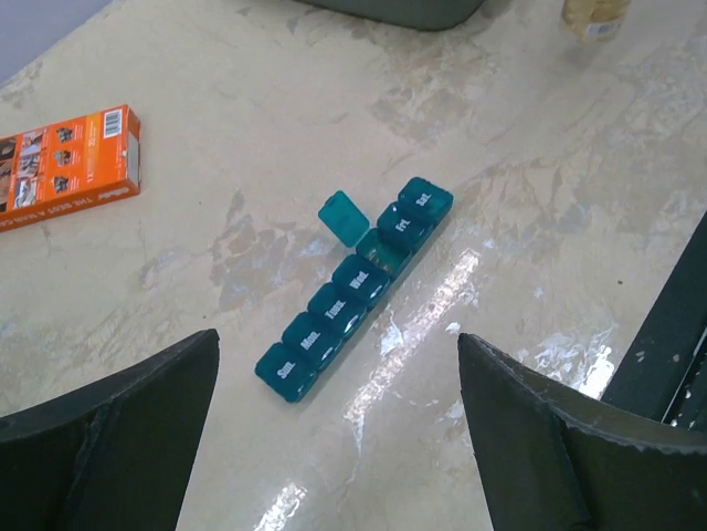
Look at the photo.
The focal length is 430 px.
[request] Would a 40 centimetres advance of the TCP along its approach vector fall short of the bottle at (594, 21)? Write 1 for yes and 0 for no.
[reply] 0
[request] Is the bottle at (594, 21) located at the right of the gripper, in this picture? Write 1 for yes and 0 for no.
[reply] 1
